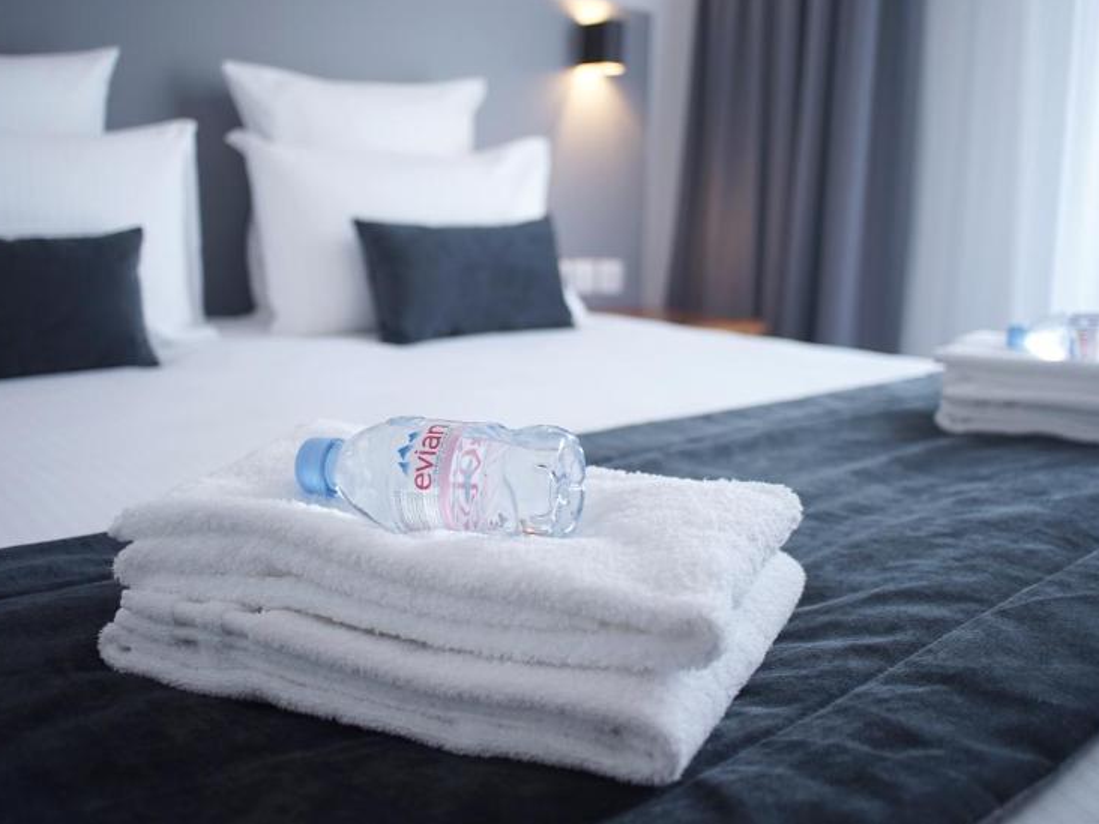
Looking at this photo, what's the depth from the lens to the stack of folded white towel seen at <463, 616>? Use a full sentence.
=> The distance between the lens and the stack of folded white towel seen at <463, 616> is 71.5 cm.
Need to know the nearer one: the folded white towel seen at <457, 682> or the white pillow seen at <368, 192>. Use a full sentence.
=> In the comparison between the folded white towel seen at <457, 682> and the white pillow seen at <368, 192>, the closer to the camera is the folded white towel.
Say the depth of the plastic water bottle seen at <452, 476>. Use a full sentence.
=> The distance between the lens and the plastic water bottle seen at <452, 476> is 78.8 cm.
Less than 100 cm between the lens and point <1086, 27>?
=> nope
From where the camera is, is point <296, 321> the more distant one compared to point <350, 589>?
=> yep
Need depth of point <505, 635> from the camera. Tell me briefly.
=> Looking through the camera, point <505, 635> is about 70.8 cm away.
